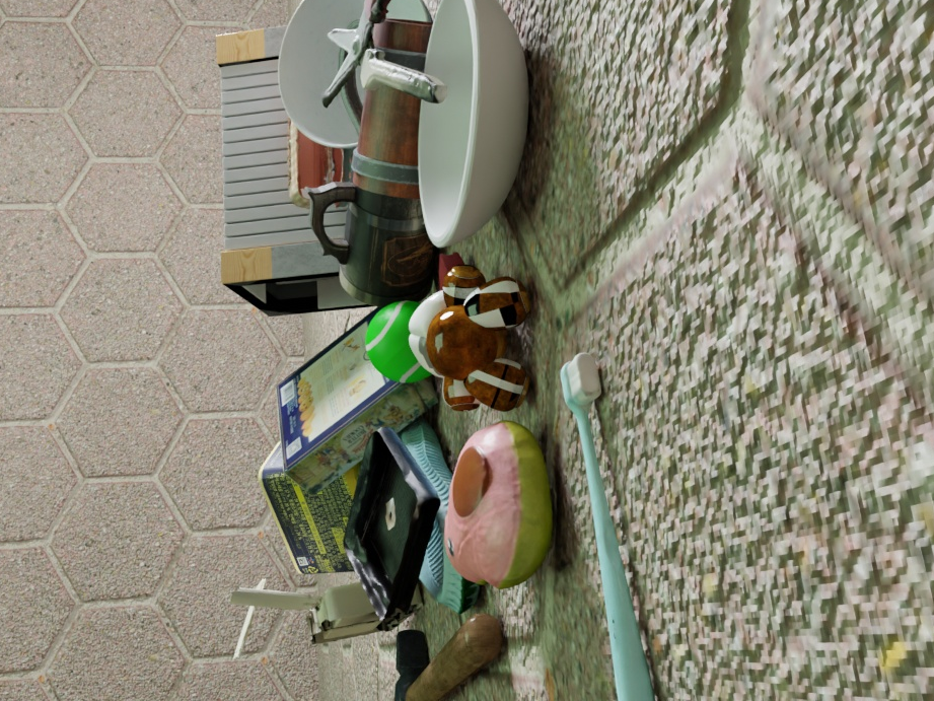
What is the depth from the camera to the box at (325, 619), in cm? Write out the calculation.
Opposite edges: (235, 647), (379, 622)
True size parallel to the image plane ≈ 14.6 cm
Size in the image = √((379 - 235)² + (647 - 622)²) = 146 px
Focal length ≈ 930 px
Depth = focal length · true size / size in the image = 930 · 14.6 / 146 = 93.0 cm
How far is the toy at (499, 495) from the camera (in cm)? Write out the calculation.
Opposite edges: (499, 421), (499, 589)
True size parallel to the image plane ≈ 9.2 cm
Size in the image = 589 - 421 = 168 px
Depth = focal length · true size / size in the image = 930 · 9.2 / 168 = 50.9 cm
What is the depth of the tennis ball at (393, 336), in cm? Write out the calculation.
Opposite edges: (389, 303), (404, 383)
True size parallel to the image plane ≈ 6.4 cm
Size in the image = √((404 - 389)² + (383 - 303)²) = 81 px
Depth = focal length · true size / size in the image = 930 · 6.4 / 81 = 73.5 cm
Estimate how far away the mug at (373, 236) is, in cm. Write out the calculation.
Opposite edges: (320, 246), (434, 246)
True size parallel to the image plane ≈ 9.2 cm
Size in the image = 434 - 320 = 114 px
Depth = focal length · true size / size in the image = 930 · 9.2 / 114 = 75.1 cm
